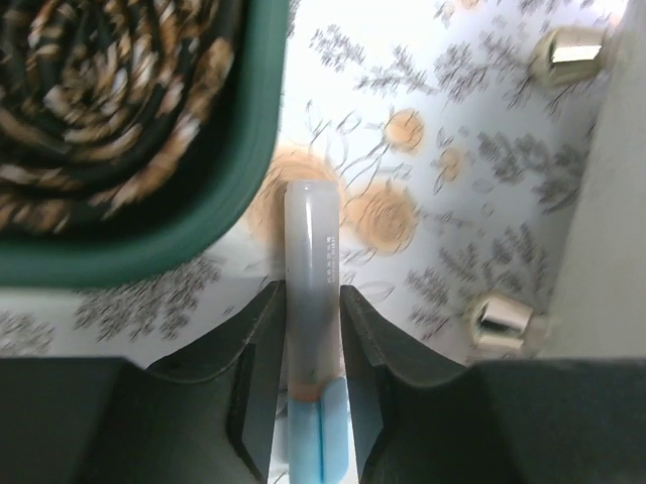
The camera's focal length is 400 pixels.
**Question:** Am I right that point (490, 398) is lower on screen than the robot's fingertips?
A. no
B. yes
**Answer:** B. yes

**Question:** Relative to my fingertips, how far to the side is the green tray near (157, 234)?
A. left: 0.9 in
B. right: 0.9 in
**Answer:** A. left: 0.9 in

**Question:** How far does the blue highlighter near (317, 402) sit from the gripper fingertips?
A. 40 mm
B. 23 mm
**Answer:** A. 40 mm

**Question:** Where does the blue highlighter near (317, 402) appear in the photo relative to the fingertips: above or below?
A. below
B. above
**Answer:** A. below

